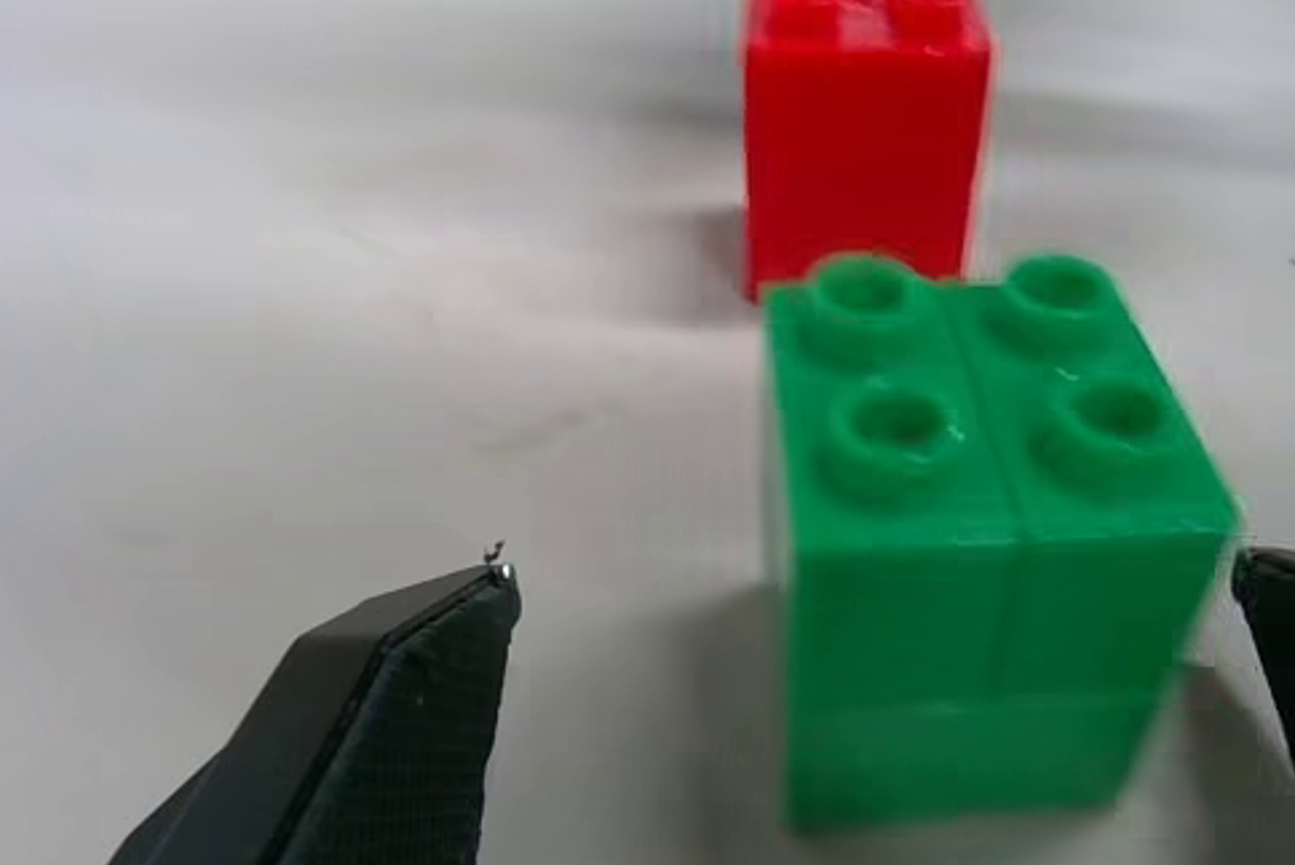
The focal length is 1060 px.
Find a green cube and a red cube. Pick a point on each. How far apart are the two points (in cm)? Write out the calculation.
Green cube: pixel (988, 523), depth ≈ 7.6 cm
Red cube: pixel (865, 111), depth ≈ 14.0 cm
Offset across the image ≈ 5.6 cm
Depth offset = 14.0 - 7.6 = 6.4 cm
Total distance = sqrt(offset across the image^2 + depth offset^2) = sqrt(5.6^2 + 6.4^2) = 8.5 cm
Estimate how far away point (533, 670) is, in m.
0.106
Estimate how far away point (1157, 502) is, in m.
0.077
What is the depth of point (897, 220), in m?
0.150
